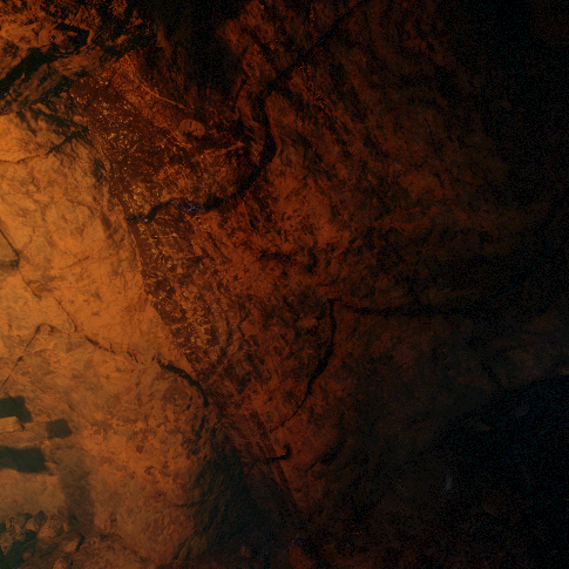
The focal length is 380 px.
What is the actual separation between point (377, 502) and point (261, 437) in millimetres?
1223

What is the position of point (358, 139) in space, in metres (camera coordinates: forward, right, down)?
(3.13, 0.61, -1.20)

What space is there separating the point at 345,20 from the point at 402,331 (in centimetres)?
272

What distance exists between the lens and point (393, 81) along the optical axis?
301 cm

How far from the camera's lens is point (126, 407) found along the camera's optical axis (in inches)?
151

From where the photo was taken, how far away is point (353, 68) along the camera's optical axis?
118 inches

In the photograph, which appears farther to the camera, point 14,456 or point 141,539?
point 14,456

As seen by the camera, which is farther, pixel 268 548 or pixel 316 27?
pixel 268 548

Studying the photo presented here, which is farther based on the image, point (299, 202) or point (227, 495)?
point (227, 495)

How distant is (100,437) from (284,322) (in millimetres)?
2414

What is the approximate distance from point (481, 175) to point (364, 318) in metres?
1.59

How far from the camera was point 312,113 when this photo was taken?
3.09 metres

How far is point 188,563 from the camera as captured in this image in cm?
357

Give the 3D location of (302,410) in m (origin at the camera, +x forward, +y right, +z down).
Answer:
(3.60, 0.17, 1.21)

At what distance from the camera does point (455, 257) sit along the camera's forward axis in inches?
134

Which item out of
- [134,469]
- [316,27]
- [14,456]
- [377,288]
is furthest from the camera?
[14,456]

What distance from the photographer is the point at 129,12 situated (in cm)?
213

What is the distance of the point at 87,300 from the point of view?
3.58 metres

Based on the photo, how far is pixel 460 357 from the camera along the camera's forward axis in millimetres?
3872

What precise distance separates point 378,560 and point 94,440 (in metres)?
3.06

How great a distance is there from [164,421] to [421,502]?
2532 mm

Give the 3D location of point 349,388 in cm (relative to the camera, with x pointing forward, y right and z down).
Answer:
(368, 63, 102)

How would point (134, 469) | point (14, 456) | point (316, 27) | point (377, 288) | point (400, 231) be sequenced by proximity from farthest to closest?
point (14, 456)
point (134, 469)
point (377, 288)
point (400, 231)
point (316, 27)
